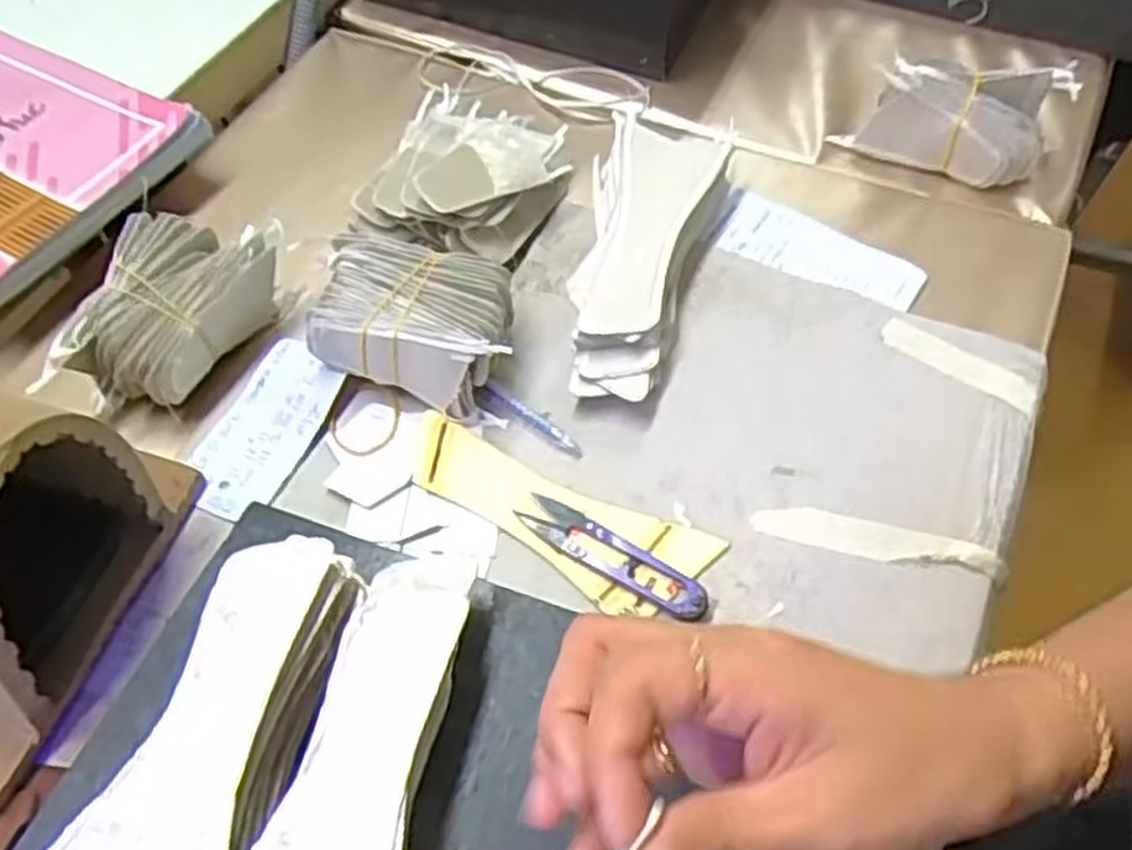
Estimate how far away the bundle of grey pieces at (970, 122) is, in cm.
59.2
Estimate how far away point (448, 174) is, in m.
0.540
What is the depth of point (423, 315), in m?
0.462
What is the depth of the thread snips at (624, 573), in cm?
44.1
